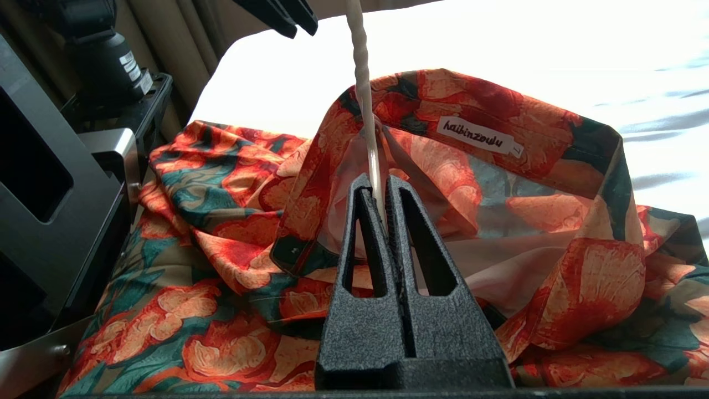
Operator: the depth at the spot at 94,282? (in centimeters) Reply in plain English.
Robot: The range from the camera to the spot at 94,282 is 35.9 centimeters.
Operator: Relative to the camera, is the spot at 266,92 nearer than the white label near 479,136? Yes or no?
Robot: No
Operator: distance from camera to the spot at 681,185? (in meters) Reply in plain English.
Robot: From where the picture was taken, the spot at 681,185 is about 0.304 meters away.
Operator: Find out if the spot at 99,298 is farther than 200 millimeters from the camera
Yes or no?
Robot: Yes
